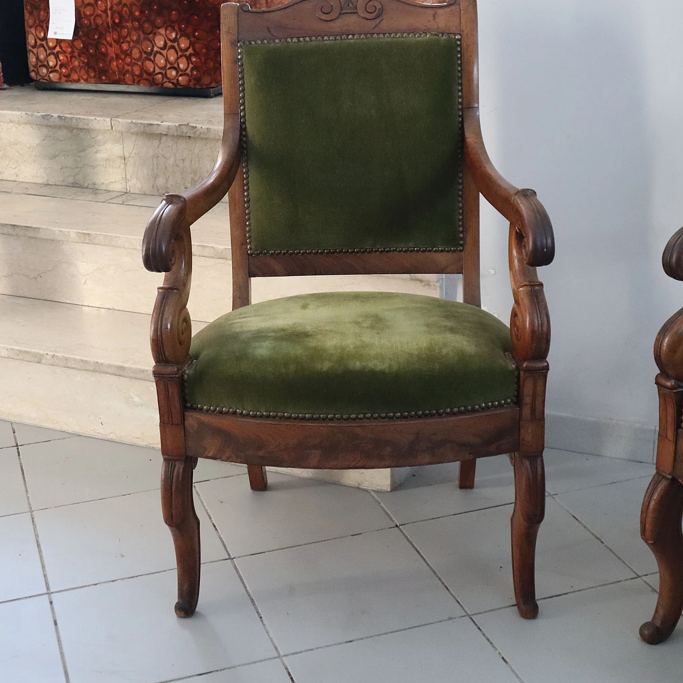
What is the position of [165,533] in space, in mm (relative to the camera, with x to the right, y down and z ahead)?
(-350, 381, 1713)

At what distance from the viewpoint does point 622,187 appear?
178 cm

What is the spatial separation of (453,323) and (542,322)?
16cm

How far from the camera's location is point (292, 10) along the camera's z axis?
5.01 ft

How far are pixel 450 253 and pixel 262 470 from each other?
624 mm

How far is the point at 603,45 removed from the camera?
1.71 metres

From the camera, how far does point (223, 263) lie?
206 cm

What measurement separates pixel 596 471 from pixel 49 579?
116 cm

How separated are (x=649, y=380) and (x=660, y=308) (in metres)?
0.17

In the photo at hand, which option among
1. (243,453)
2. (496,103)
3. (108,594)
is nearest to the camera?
(243,453)

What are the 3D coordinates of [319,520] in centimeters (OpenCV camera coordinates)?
(-4, 36, 175)

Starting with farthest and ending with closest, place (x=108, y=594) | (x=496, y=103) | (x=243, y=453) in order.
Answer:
(x=496, y=103) > (x=108, y=594) > (x=243, y=453)

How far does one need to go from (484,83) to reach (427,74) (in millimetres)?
349

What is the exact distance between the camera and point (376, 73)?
5.00 feet

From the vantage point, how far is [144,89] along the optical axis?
2.79 meters

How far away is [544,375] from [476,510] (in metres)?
0.58

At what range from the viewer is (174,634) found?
4.71 ft

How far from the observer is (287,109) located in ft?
5.01

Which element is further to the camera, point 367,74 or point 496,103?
point 496,103

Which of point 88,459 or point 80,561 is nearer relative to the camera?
point 80,561

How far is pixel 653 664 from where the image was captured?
1.34 m

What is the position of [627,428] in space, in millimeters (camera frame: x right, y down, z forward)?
(643, 196, 1941)
